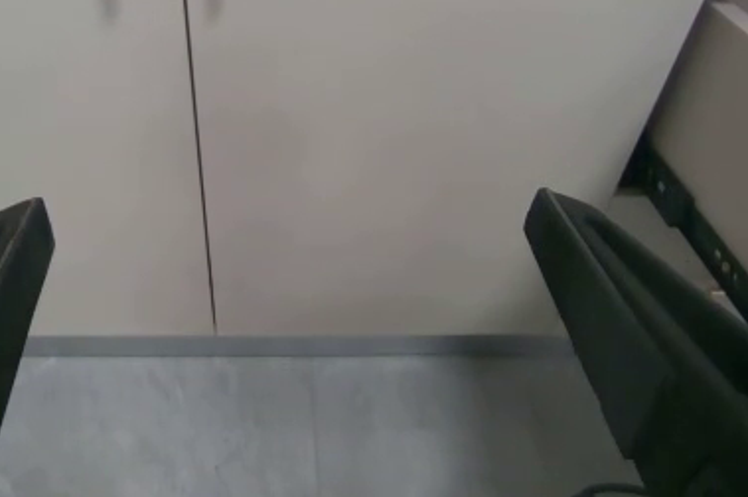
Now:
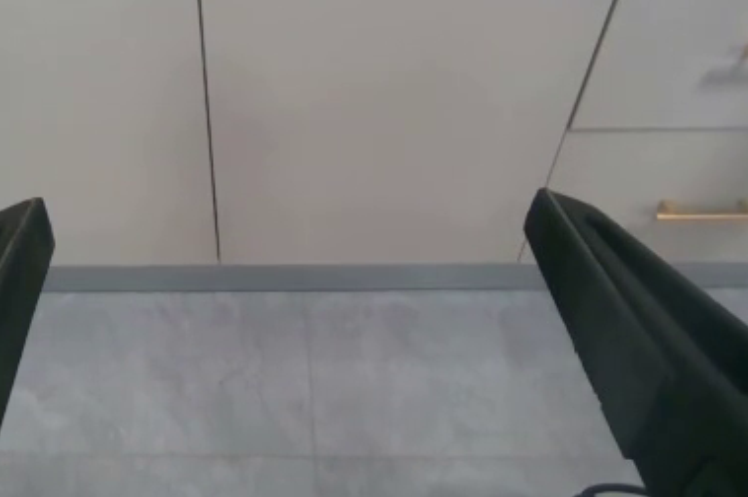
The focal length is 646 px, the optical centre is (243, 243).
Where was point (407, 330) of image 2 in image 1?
[424, 404]
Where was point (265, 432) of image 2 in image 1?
out of view
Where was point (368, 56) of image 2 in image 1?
[387, 121]
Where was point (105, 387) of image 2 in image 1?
[88, 472]
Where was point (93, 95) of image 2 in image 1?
[68, 163]
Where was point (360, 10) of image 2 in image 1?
[379, 72]
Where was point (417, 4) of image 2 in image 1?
[447, 65]
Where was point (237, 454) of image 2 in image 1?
out of view
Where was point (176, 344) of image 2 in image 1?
[168, 419]
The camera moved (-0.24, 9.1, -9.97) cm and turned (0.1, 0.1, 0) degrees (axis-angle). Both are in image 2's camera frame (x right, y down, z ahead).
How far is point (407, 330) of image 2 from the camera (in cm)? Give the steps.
Same point in image 1: (424, 404)
Lens distortion: small
With the camera's turn undone = (424, 404) rotated by (-0.1, -0.1, 0) degrees = (423, 405)
Shift in y = 405 - 330 = 75 px
Pixels from centre = 405 - 243 = 162 px
Depth = (focal length · move down - pixels from centre · move ahead) / shift = (646 · 9.1 - 162 · (-9.97)) / 75 = (5878.6 - (-1615.14)) / 75 = 7493.74 / 75 = 99.9 cm
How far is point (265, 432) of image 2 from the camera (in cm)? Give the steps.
Same point in image 1: out of view, so can't triangulate
Depth by eye ≈ 87.5 cm
